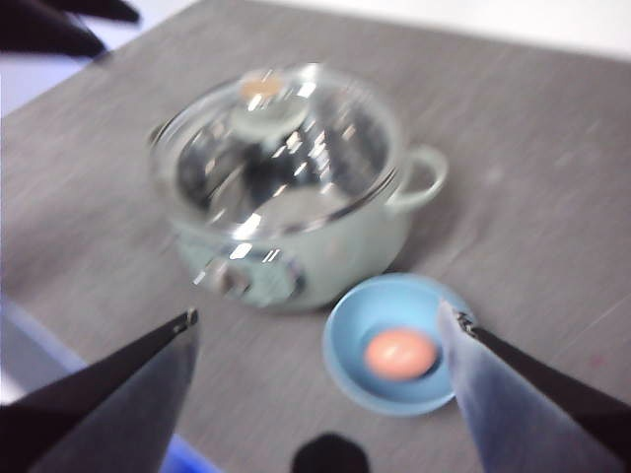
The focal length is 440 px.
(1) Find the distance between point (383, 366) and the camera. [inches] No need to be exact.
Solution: 15 inches
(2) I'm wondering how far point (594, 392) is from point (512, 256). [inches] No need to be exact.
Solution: 16 inches
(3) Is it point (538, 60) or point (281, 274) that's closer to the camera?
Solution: point (281, 274)
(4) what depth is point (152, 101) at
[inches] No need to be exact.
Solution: 29 inches
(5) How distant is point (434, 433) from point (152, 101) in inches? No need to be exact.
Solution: 26 inches
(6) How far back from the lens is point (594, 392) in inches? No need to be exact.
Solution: 3 inches
